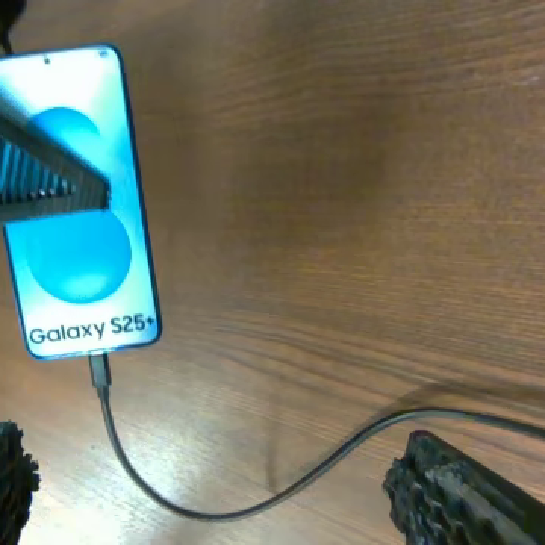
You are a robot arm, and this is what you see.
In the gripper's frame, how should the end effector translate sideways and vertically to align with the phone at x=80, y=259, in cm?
7.2 left, then 3.0 down
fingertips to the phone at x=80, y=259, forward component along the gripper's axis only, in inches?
6.5
